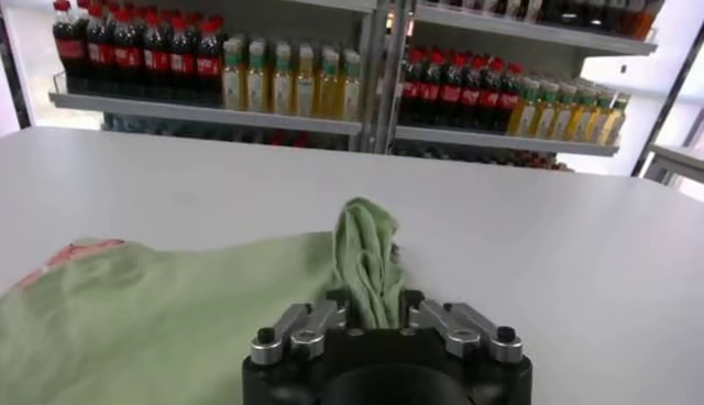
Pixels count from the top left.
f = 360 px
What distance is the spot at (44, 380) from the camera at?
Approximately 19.6 centimeters.
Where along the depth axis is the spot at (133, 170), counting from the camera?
Approximately 47.9 centimeters.
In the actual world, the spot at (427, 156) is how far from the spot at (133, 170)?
Approximately 110.1 centimeters.
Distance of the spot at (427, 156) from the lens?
Approximately 140.3 centimeters.
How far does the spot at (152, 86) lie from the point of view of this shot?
Approximately 105.5 centimeters.
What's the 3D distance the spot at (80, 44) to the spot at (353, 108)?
Approximately 77.4 centimeters.
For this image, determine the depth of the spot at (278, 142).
Approximately 125.3 centimeters.
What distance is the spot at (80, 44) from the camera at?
Approximately 97.7 centimeters.
